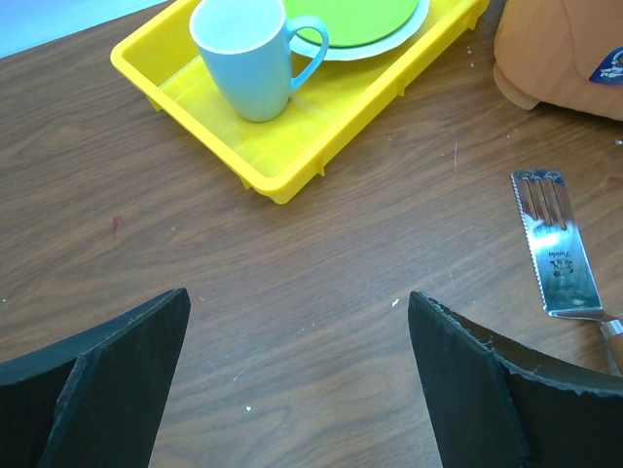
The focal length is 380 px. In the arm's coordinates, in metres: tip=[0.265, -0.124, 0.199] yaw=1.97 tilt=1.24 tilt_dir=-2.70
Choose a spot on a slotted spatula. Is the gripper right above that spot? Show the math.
Slotted spatula: pixel (569, 294)
Where the gripper would land: (327, 352)
Offset right in the picture: about 0.206 m
Offset up in the picture: about 0.044 m
Picture right, in the arm's axes = (cos(yaw), sin(yaw)) = (cos(1.97), sin(1.97)) = (-0.389, 0.921)
Picture up, in the arm's axes = (-sin(yaw), cos(yaw)) = (-0.921, -0.389)
Move = offset right * picture right + offset up * picture up = 0.206 * (-0.389, 0.921) + 0.044 * (-0.921, -0.389) = (-0.121, 0.173) m
New position = tip + move = (0.265, -0.124) + (-0.121, 0.173) = (0.144, 0.049) m
Length of the move = sqrt((-0.121)^2 + 0.173^2) = 0.211 m
Lined up (within 0.02 m)? 0.211 >= 0.02, so no
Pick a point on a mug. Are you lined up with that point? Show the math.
Mug: pixel (240, 36)
Where the gripper would land: (327, 352)
Offset right in the picture: about -0.070 m
Offset up in the picture: about 0.265 m
Picture right, in the arm's axes = (cos(yaw), sin(yaw)) = (cos(1.97), sin(1.97)) = (-0.389, 0.921)
Picture up, in the arm's axes = (-sin(yaw), cos(yaw)) = (-0.921, -0.389)
Move = offset right * picture right + offset up * picture up = -0.070 * (-0.389, 0.921) + 0.265 * (-0.921, -0.389) = (-0.217, -0.168) m
New position = tip + move = (0.265, -0.124) + (-0.217, -0.168) = (0.048, -0.292) m
Length of the move = sqrt((-0.217)^2 + (-0.168)^2) = 0.274 m
Lined up (within 0.02 m)? 0.274 >= 0.02, so no
